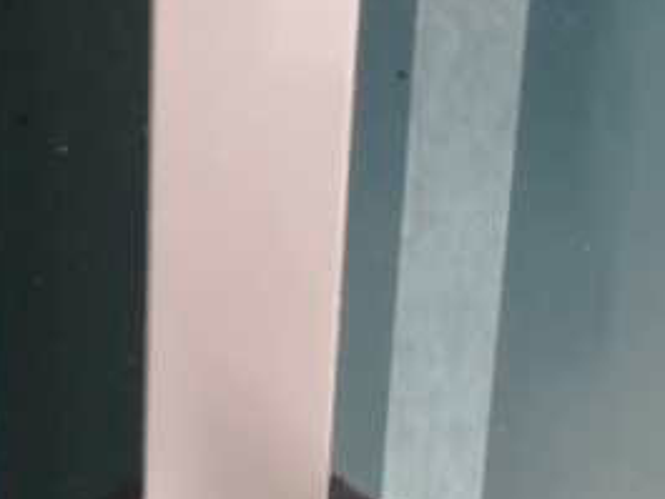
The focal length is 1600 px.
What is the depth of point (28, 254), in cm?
18.2
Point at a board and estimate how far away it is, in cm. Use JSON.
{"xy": [252, 246], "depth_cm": 12.3}
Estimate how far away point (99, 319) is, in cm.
18.4
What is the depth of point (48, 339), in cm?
18.5
